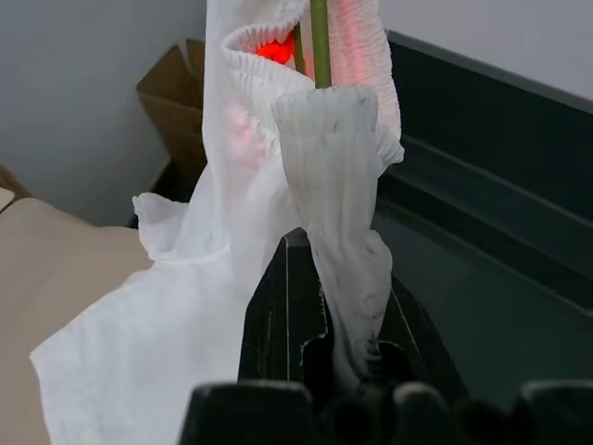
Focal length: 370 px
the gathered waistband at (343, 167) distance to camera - 6 centimeters
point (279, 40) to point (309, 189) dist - 7 centimeters
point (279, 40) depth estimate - 12 centimeters
